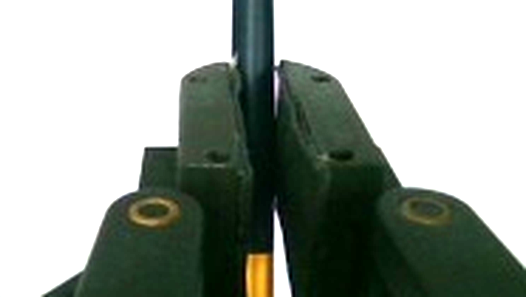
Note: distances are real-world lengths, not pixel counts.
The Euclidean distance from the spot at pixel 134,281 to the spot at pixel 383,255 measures 3 centimetres.
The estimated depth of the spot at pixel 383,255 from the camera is 7 centimetres.
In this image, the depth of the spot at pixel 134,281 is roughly 6 centimetres.
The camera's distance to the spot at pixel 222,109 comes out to 9 centimetres.
